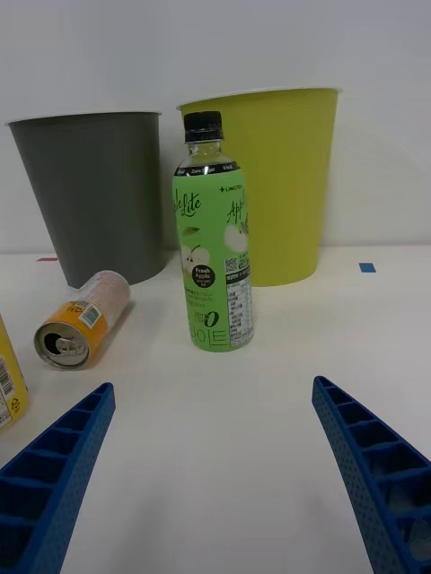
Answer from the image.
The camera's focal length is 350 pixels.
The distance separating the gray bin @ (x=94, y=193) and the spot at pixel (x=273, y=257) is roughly 240 millimetres.
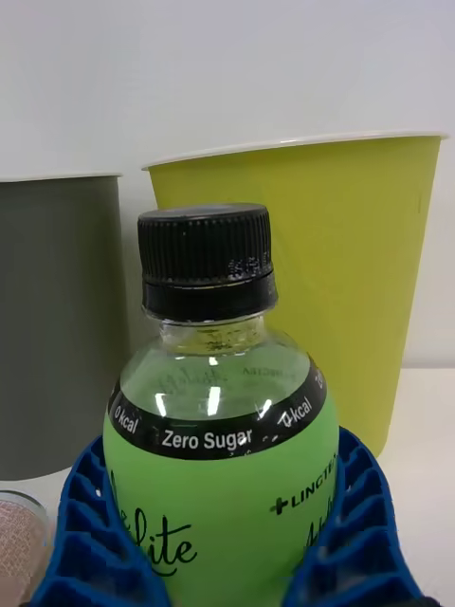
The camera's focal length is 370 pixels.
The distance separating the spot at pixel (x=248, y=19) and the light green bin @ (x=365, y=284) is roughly 264 millimetres.
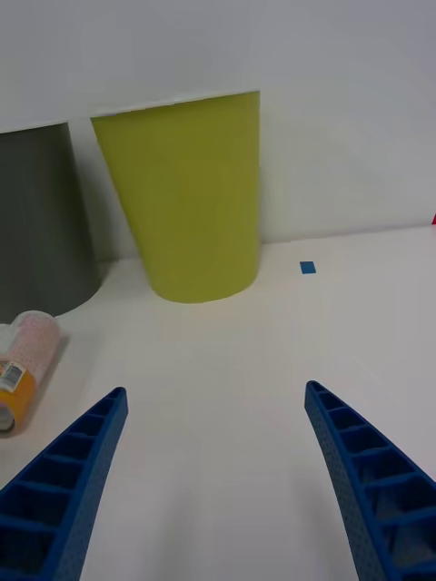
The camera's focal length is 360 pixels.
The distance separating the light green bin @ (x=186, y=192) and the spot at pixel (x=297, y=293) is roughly 183 millimetres.
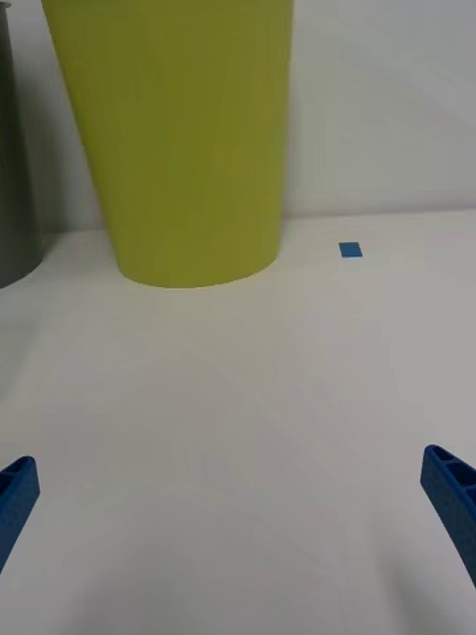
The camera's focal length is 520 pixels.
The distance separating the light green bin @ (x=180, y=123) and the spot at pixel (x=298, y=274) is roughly 163 millimetres.
